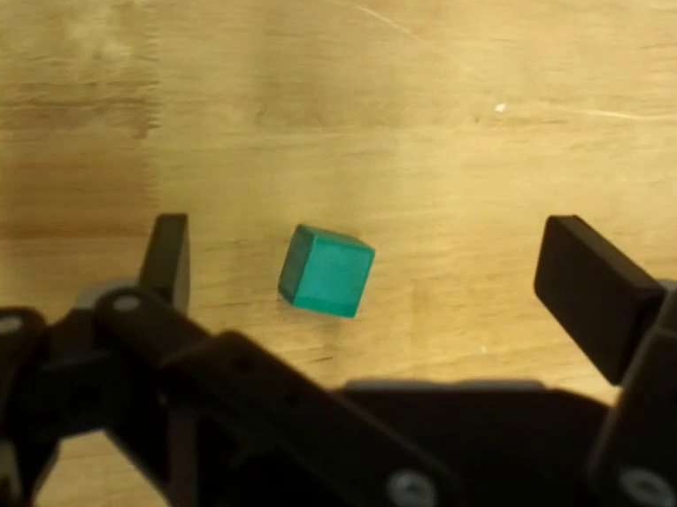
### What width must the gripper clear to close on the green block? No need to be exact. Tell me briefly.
Somewhere near 39 mm.

